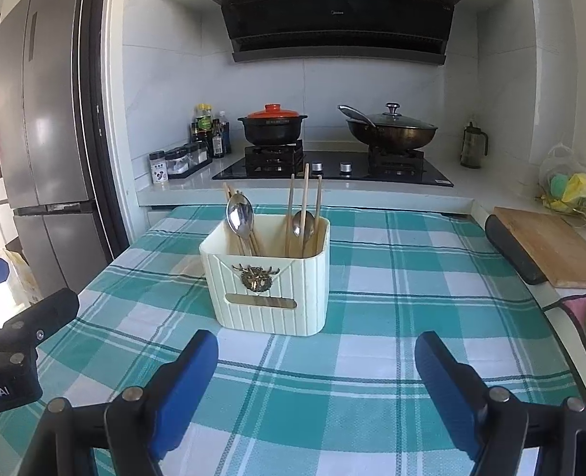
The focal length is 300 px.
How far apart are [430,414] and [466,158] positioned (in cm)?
113.0

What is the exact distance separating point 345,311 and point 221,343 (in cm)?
18.8

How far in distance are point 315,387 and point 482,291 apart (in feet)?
1.109

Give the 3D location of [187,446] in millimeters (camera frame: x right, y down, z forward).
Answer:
(-116, 216, 239)

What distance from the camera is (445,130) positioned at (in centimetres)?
112.2

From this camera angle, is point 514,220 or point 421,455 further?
point 514,220

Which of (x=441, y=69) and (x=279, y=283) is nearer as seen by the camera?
(x=279, y=283)

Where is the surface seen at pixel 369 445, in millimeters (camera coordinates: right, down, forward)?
(73, 209, 237)

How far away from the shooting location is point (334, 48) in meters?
0.994

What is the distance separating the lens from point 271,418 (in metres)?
0.276

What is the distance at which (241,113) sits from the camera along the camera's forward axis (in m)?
1.263

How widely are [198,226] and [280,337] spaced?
0.444 metres

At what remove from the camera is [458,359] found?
1.041ft

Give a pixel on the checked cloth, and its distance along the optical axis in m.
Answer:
(369, 399), 0.288 m

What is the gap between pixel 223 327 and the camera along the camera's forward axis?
0.409m

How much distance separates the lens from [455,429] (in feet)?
0.229

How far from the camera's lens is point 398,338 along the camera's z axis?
1.204 ft

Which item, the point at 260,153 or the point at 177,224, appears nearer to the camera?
the point at 177,224
